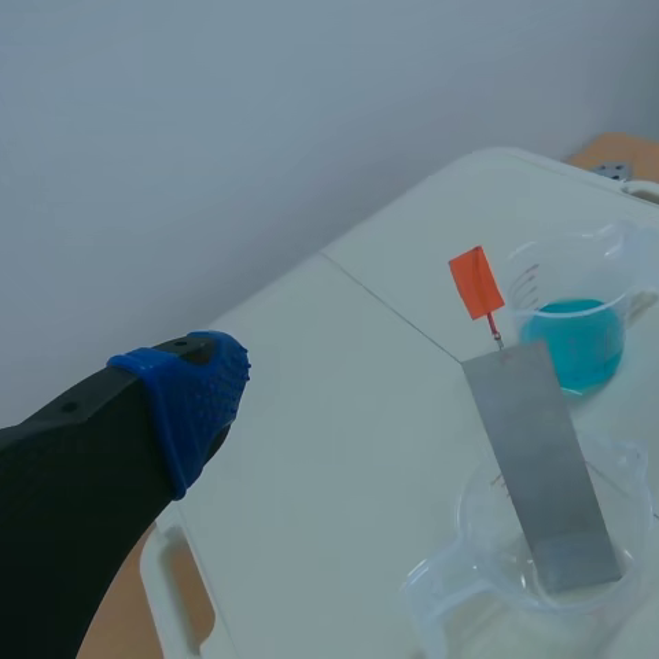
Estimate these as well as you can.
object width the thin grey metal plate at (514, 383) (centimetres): 4.3
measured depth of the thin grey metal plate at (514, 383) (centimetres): 27.9
